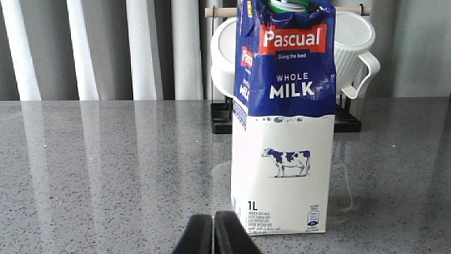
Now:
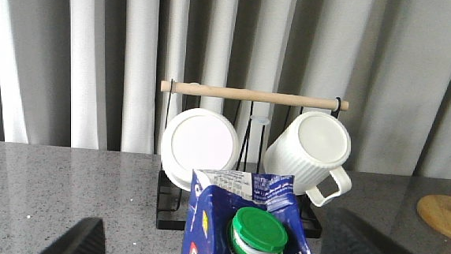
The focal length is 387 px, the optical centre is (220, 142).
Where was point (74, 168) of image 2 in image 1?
[139, 110]
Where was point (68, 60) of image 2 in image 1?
[125, 26]
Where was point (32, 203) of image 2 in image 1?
[110, 127]
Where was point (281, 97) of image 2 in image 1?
hidden
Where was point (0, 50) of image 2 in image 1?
[72, 19]
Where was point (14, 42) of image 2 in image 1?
[83, 9]
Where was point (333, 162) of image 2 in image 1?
[359, 46]
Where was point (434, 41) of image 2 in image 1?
out of view
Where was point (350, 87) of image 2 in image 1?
[376, 18]
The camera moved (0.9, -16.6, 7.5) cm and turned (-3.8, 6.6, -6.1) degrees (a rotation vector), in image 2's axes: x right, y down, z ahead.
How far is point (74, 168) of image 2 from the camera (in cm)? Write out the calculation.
Same point in image 1: (139, 110)
Lens distortion: small
With the camera's turn undone = (139, 110) rotated by (3.8, -6.6, 6.1) degrees = (96, 71)
Disparity in y = 71 − 168 = -97 px
Pixels from centre = 71 − 142 = -71 px
Depth = (focal length × move down − pixels from centre × move ahead) / disparity = (387 × (-16.6) − (-71) × 7.5) / (-97) = (-6424.2 − (-532.5)) / (-97) = -5891.7 / (-97) = 60.7 cm
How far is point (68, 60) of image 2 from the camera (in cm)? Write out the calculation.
Same point in image 1: (125, 26)
Lens distortion: small
With the camera's turn undone = (125, 26) rotated by (3.8, -6.6, 6.1) degrees = (89, -20)
Disparity in y = -20 − 60 = -80 px
Pixels from centre = -20 − 142 = -162 px
Depth = (focal length × move down − pixels from centre × move ahead) / disparity = (387 × (-16.6) − (-162) × 7.5) / (-80) = (-6424.2 − (-1215)) / (-80) = -5209.2 / (-80) = 65.1 cm
